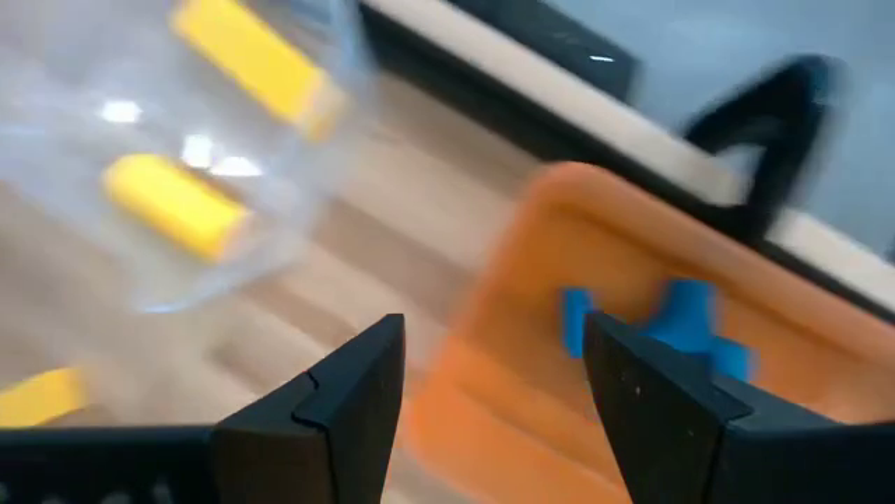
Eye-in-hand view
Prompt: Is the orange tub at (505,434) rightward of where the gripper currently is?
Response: yep

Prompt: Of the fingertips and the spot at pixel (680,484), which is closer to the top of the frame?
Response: The fingertips are nearer the top of the frame than the spot at pixel (680,484).

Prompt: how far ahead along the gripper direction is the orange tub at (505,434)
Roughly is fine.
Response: 9 cm along the approach axis.

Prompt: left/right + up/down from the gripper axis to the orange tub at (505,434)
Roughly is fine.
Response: Shift 2 cm right and 11 cm down.

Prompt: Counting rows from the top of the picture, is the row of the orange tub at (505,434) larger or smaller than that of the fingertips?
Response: The row number is larger for the orange tub at (505,434).

